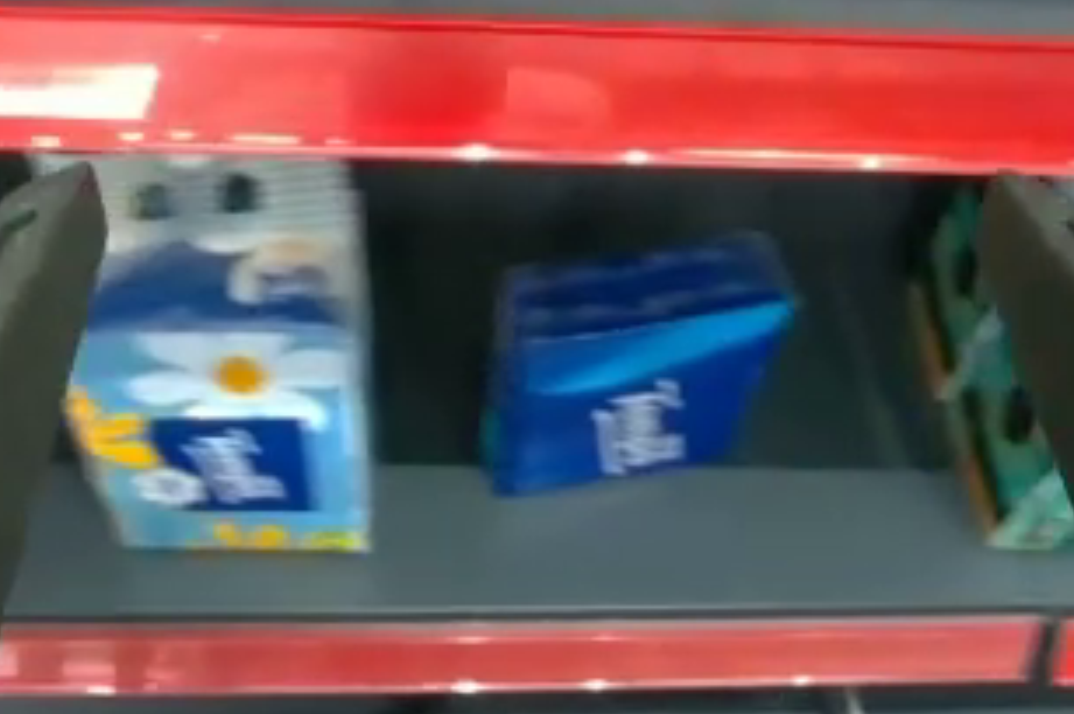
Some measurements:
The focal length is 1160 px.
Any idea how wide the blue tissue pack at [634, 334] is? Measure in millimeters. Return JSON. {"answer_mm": 146}
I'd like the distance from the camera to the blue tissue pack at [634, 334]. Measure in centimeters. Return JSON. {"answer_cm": 56.1}
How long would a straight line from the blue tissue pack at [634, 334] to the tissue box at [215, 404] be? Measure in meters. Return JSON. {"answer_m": 0.201}
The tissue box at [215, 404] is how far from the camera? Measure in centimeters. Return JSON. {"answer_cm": 52.1}
